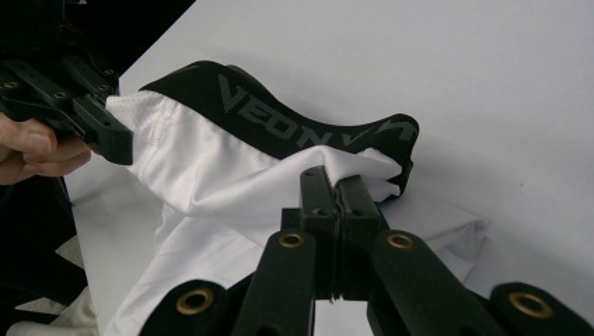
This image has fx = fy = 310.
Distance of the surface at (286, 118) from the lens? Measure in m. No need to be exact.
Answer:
0.18 m.
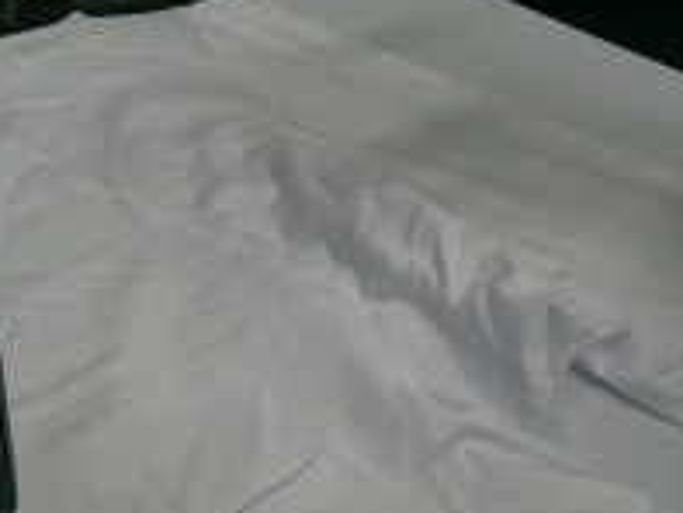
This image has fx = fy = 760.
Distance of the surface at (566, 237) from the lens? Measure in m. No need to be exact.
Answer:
0.33 m.
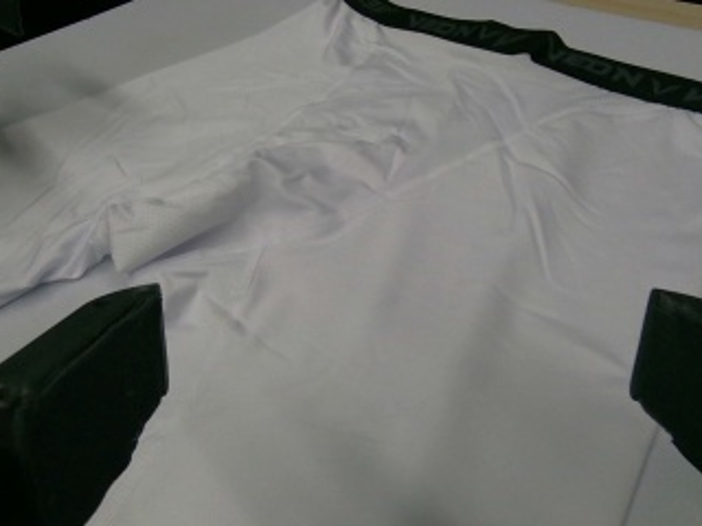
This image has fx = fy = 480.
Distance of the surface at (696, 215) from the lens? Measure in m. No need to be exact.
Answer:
0.22 m.
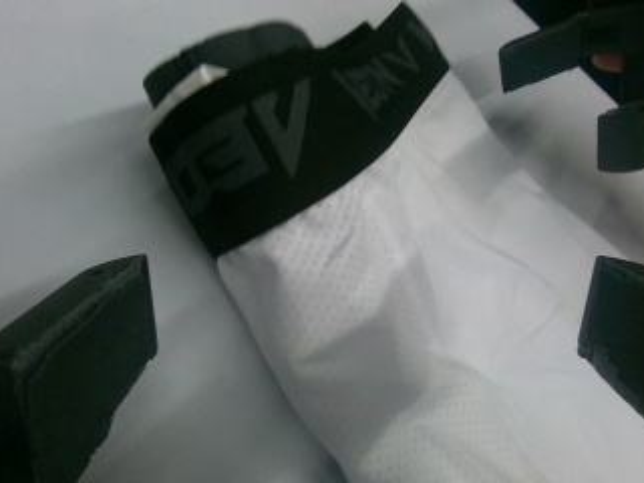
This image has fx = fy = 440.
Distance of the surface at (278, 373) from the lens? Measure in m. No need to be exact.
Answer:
0.11 m.
